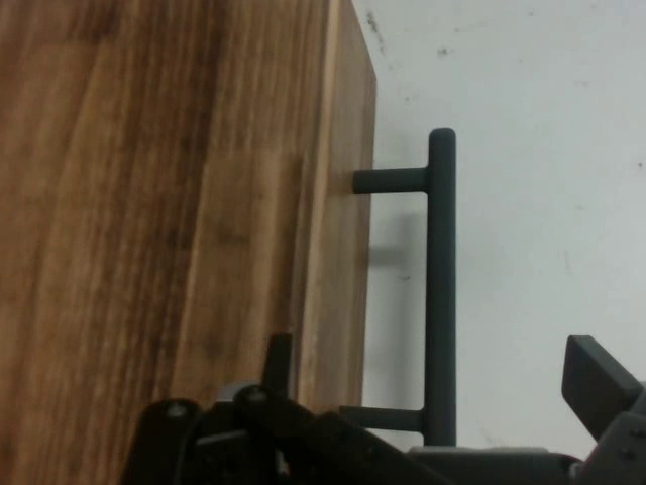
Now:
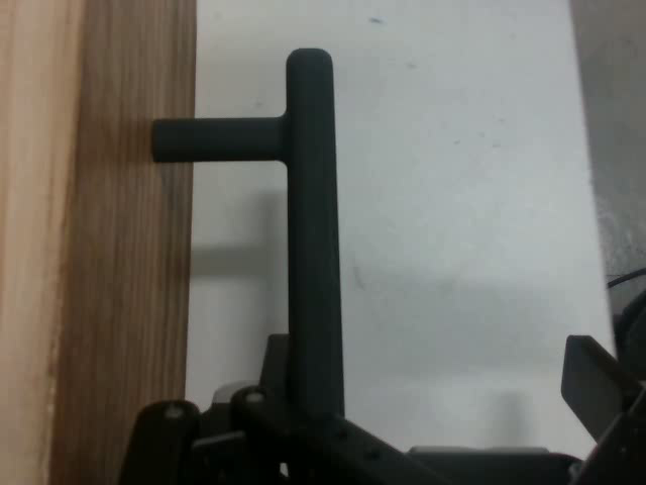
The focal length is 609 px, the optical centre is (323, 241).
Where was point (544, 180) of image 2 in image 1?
out of view
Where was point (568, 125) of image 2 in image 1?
out of view
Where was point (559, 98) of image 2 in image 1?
out of view
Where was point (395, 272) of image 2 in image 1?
out of view
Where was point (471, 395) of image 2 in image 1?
out of view
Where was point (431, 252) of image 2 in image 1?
out of view
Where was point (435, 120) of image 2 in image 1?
out of view
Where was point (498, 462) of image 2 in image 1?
on the gripper
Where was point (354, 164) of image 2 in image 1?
out of view
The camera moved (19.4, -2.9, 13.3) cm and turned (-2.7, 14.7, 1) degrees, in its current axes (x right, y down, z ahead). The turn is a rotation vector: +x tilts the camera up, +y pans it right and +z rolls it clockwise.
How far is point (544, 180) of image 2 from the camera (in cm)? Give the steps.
Same point in image 1: out of view, so can't triangulate
Depth ≈ 25.5 cm
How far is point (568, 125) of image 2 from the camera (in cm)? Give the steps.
Same point in image 1: out of view, so can't triangulate
Depth ≈ 26.2 cm
